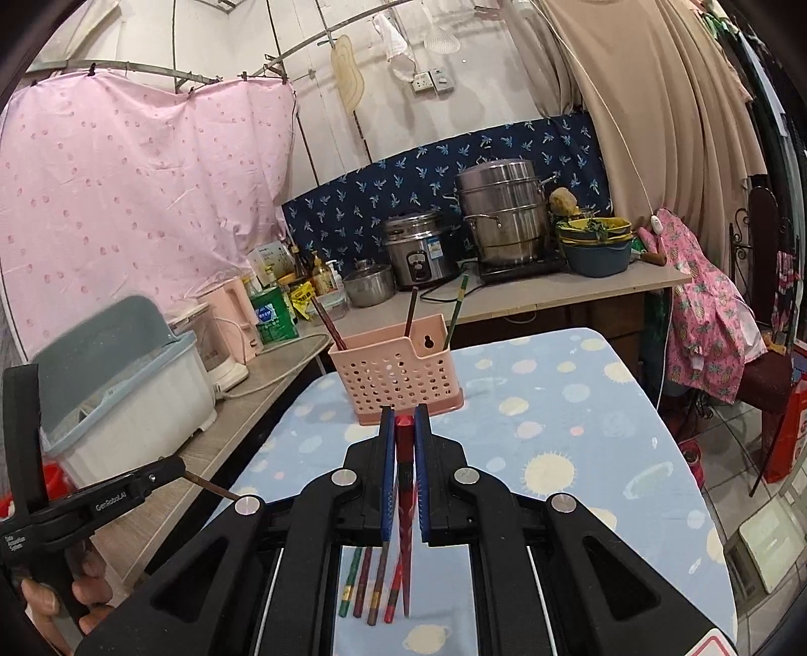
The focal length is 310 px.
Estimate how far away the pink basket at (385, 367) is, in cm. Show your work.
True span ≈ 18.1 cm
Edges: (345, 387), (452, 360)
Span in the image = √((452 − 345)² + (387 − 360)²) = 110 px
Distance = focal length × true span ÷ span in the image = 310 × 18.1 ÷ 110 = 51.0 cm
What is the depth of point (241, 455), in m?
0.541
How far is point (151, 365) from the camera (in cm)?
40.4
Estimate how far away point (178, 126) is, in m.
0.721
